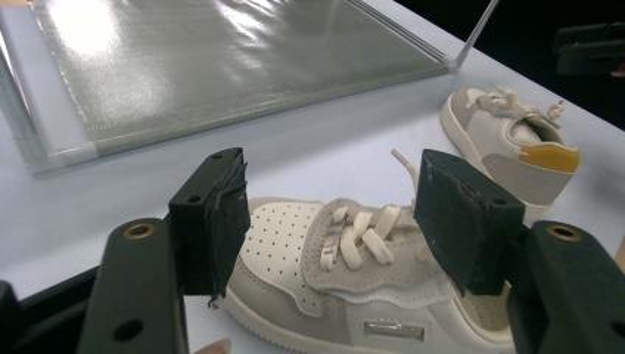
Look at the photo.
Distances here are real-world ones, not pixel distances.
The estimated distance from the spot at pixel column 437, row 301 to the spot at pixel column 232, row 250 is 8.8 centimetres.
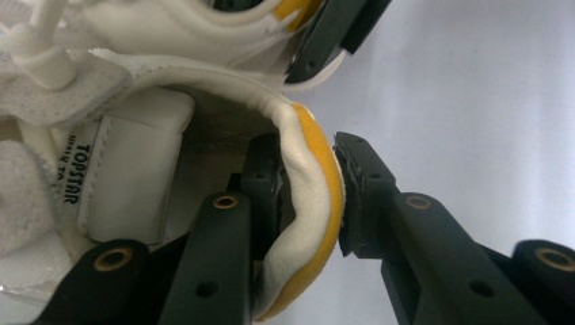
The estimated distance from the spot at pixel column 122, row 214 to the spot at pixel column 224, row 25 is 6.3 centimetres.
